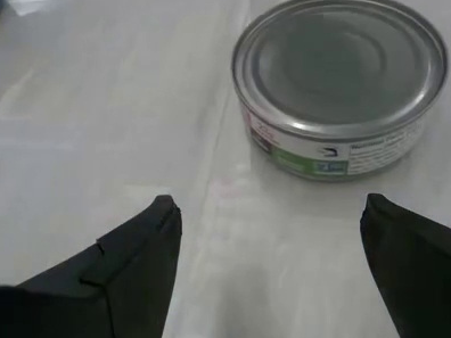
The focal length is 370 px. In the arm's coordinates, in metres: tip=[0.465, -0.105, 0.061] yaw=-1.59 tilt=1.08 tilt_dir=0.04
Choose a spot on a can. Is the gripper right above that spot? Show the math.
Can: pixel (339, 56)
Going straight down, the gripper lands at: (274, 270)
Gap right in the picture ≈ 0.033 m
Gap up in the picture ≈ 0.071 m
Picture right, in the arm's axes = (cos(yaw), sin(yaw)) = (cos(-1.59), sin(-1.59)) = (-0.019, -1.000)
Picture up, in the arm's axes = (-sin(yaw), cos(yaw)) = (1.000, -0.019)
Move = gap right · picture right + gap up · picture up = 0.033 · (-0.019, -1.000) + 0.071 · (1.000, -0.019) = (0.070, -0.034) m
Goal = tip + move = (0.465, -0.105) + (0.070, -0.034) = (0.535, -0.139) m
Distance to move = √(0.070² + (-0.034)²) = 0.078 m
Lined up (within 0.02 m)? 0.078 ≥ 0.02, so no
